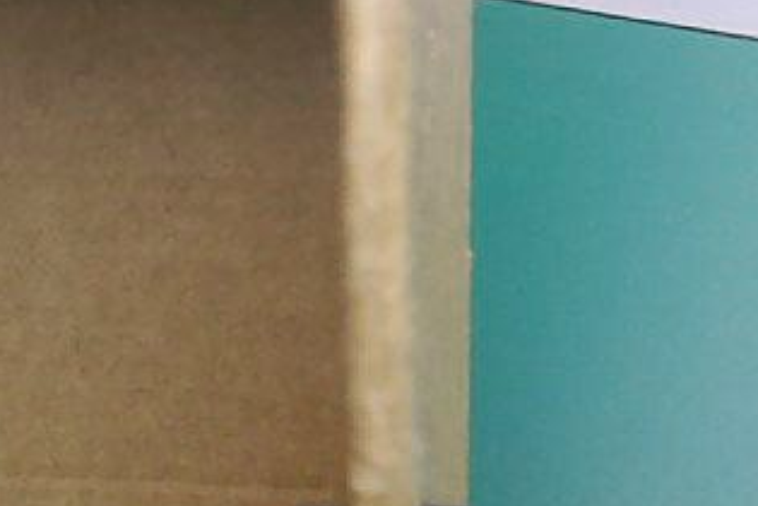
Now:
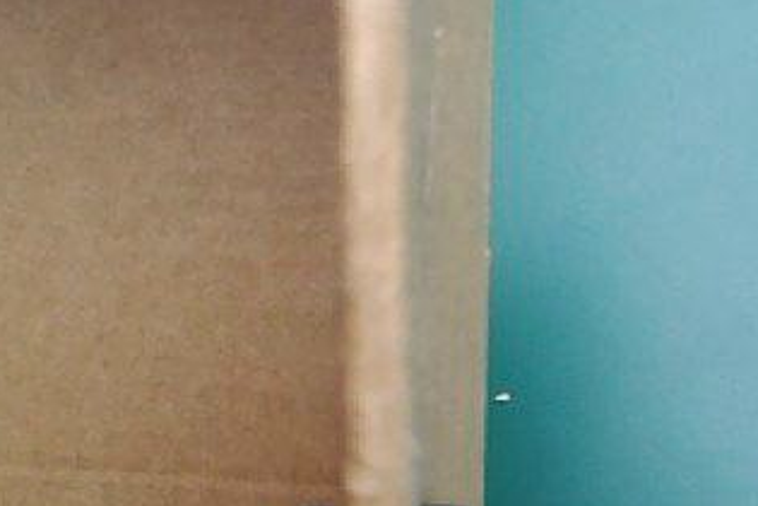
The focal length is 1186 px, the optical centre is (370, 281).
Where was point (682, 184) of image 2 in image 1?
[681, 496]
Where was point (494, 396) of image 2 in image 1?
out of view
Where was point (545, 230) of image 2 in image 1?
out of view
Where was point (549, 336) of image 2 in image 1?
out of view
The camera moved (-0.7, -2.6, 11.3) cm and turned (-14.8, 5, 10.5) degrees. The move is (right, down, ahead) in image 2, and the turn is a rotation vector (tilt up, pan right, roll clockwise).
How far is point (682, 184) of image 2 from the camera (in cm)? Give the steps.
Match in image 1: (681, 496)
Lens distortion: small
With the camera's turn undone = (681, 496) rotated by (14.8, -5, -10.5) degrees = (576, 138)
Shift in x = 576 - 682 = -106 px
Pixels from centre = 576 - 370 = 206 px
Depth = (focal length * move right - pixels from centre * move ahead) / shift = (1186 * (-0.7) - 206 * 11.3) / (-106) = (-830.2 - 2327.8) / (-106) = -3158 / (-106) = 29.8 cm
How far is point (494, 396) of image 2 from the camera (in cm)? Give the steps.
Match in image 1: out of view, so can't triangulate
Estimated depth: about 30.2 cm
